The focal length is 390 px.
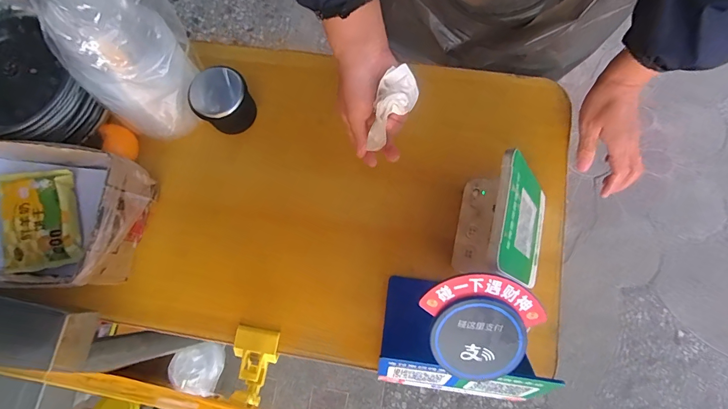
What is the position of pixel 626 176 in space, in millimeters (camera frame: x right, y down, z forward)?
(301, -33, 444)

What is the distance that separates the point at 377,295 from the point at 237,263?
0.18m

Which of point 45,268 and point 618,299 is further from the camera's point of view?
point 618,299

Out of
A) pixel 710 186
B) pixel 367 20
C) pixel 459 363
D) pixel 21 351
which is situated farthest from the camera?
pixel 710 186

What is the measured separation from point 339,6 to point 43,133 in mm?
404

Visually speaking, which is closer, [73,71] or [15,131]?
[73,71]

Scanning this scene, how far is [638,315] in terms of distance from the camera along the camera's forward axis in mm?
1076

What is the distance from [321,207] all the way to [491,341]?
0.27m

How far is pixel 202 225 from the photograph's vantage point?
50.2 centimetres

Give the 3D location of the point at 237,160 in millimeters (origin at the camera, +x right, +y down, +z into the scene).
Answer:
(-167, -59, 514)

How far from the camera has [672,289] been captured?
42.65 inches

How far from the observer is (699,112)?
1.24 meters

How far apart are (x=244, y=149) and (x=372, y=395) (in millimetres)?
845

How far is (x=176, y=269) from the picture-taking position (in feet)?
1.61

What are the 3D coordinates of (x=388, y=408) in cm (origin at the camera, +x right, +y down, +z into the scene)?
(6.8, 56.3, 107.1)

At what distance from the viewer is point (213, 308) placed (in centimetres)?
47.2

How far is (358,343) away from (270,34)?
118.2 centimetres

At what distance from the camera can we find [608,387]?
3.490 ft

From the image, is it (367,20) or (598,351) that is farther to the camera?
(598,351)

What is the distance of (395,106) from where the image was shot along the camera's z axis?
0.40m

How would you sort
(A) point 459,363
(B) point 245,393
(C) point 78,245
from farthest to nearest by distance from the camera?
(C) point 78,245 → (B) point 245,393 → (A) point 459,363

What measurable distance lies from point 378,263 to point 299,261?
9.9cm

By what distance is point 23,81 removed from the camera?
48.7 cm
